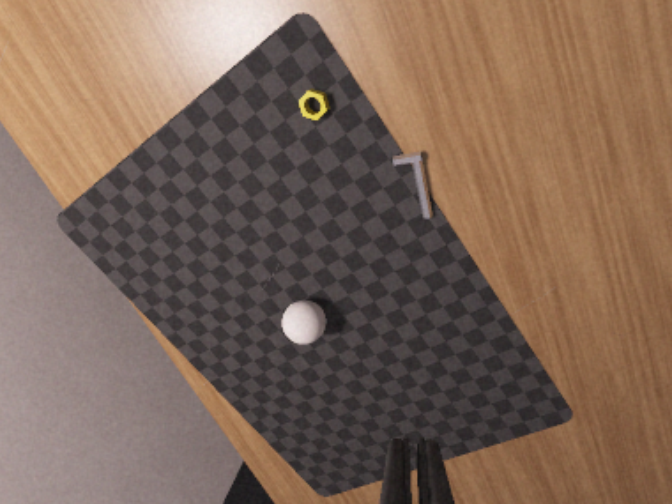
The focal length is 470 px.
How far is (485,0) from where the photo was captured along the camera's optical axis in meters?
0.297

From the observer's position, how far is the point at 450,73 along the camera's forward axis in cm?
32.3

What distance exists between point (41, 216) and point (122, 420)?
365mm

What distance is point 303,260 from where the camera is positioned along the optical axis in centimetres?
42.6

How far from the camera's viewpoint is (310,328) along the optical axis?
0.415m

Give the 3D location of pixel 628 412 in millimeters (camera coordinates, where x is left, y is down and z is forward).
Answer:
(-277, 152, 420)

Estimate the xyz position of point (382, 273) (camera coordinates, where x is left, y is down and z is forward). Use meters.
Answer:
(-0.043, 0.019, 0.412)

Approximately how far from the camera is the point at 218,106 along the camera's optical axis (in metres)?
0.377

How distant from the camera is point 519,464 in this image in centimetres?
48.3

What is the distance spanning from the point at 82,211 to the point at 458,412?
0.414 m

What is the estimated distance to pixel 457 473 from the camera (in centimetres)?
51.0

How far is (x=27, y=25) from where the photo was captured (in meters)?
0.386

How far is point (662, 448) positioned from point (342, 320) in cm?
33.5

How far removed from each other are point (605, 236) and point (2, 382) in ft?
2.545
